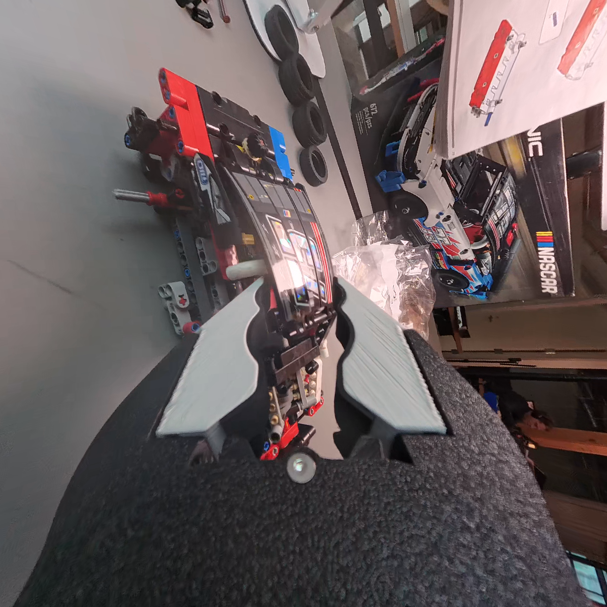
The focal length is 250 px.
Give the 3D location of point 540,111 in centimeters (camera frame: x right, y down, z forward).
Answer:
(24.6, -20.0, 26.4)

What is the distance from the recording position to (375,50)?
1.339 metres

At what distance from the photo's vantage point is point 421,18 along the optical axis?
2.633 m

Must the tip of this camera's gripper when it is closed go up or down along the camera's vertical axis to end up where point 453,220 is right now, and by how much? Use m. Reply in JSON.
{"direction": "up", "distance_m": 0.123}

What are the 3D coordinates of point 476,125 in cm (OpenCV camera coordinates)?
(18.5, -19.0, 27.3)

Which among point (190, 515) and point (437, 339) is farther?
point (437, 339)

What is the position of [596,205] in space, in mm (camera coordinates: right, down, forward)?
(422, -142, 366)

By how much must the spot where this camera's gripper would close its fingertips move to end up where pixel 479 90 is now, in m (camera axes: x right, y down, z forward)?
(0.175, -0.197, 0.100)

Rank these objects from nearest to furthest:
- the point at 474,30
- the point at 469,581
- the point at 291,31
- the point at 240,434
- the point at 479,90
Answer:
the point at 469,581 < the point at 240,434 < the point at 474,30 < the point at 479,90 < the point at 291,31

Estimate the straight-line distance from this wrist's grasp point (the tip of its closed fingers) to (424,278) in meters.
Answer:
0.345

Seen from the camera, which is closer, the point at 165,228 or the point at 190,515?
the point at 190,515

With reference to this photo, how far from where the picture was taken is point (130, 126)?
0.130 m

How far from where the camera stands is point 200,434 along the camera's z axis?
62mm

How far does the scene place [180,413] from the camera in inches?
2.59

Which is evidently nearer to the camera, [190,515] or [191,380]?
[190,515]

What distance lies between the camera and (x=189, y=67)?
187 millimetres

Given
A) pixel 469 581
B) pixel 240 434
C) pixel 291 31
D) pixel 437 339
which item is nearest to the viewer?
pixel 469 581

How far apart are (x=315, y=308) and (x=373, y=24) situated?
182.7cm

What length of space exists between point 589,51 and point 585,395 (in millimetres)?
5644

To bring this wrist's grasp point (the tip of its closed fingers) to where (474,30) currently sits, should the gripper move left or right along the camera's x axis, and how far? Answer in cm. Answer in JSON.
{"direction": "right", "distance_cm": 14.8}

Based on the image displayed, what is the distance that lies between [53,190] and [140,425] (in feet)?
0.409

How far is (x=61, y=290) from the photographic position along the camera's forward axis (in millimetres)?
116

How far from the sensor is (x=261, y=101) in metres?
0.252

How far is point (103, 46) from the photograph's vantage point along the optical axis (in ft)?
0.467

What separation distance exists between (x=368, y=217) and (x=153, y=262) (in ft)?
1.113

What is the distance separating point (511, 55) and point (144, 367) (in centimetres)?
39.7

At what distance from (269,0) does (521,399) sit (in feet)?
12.064
